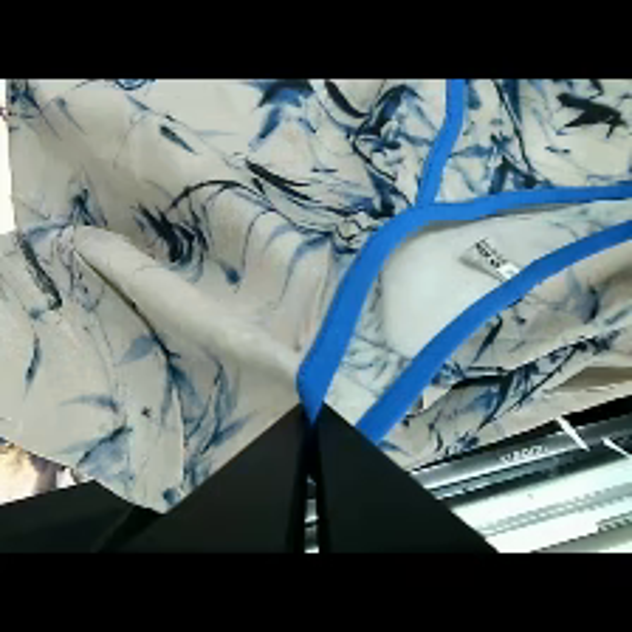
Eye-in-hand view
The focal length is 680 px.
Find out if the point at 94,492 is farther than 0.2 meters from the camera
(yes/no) yes
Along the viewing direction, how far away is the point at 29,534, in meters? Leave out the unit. 0.328
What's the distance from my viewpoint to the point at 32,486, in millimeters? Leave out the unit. 328
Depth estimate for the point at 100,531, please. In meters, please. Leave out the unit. 0.331
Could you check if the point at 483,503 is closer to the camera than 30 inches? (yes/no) yes
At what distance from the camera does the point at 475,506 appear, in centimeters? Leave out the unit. 35.4
